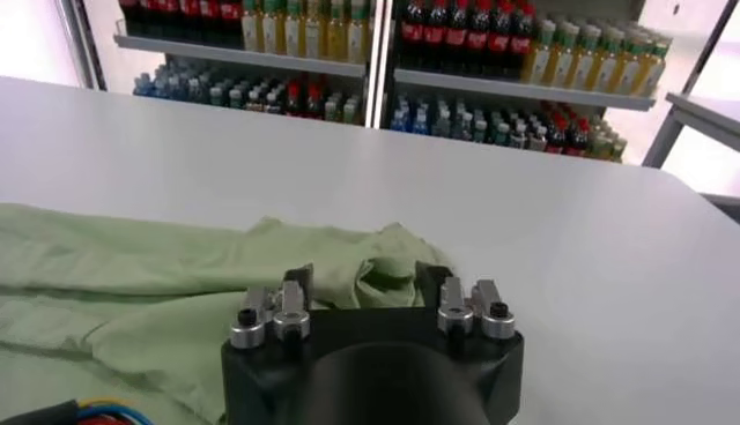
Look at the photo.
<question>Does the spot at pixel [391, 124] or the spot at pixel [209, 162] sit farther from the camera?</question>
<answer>the spot at pixel [391, 124]</answer>
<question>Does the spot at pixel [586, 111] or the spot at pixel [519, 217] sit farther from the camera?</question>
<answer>the spot at pixel [586, 111]</answer>
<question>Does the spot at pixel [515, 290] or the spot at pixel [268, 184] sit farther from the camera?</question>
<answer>the spot at pixel [268, 184]</answer>
